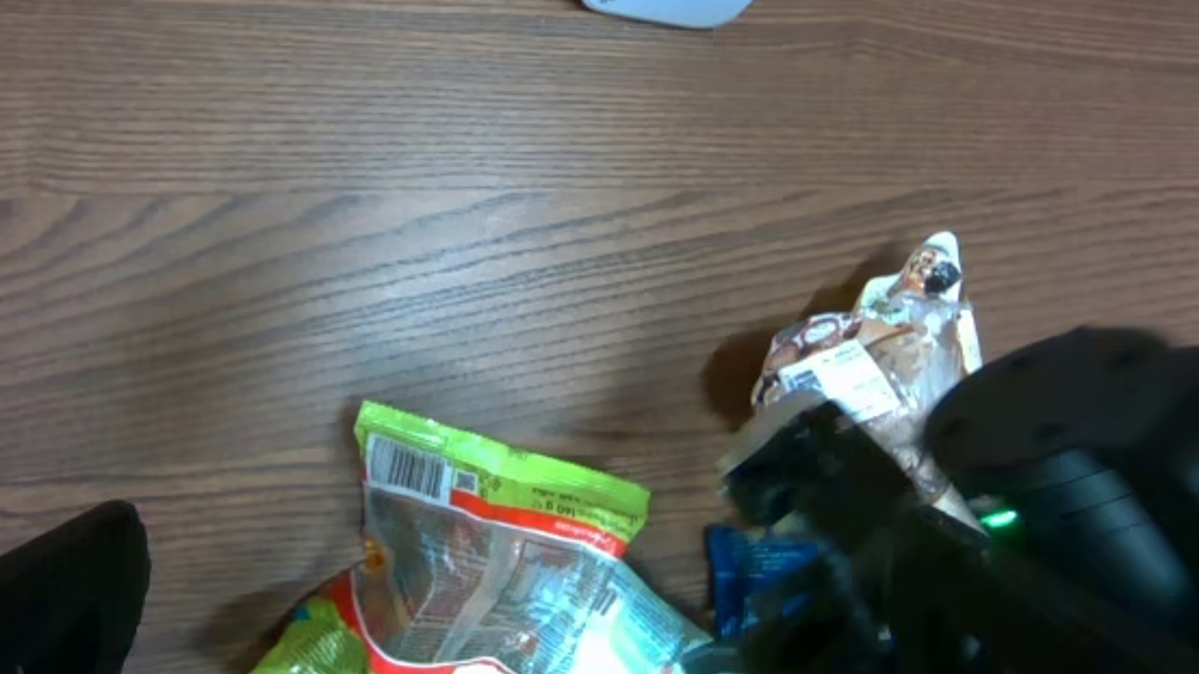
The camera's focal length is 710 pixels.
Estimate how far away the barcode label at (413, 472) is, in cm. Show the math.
Real size ~ 3.7 cm
Endpoints: (367, 457), (449, 485)
Size in the image = sqrt((449 - 367)**2 + (485 - 457)**2) = 87 px
Distance = focal length * real size / size in the image = 710 * 3.7 / 87 = 30.2 cm
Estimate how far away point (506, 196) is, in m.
0.36
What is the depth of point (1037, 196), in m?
0.45
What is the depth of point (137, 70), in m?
0.32
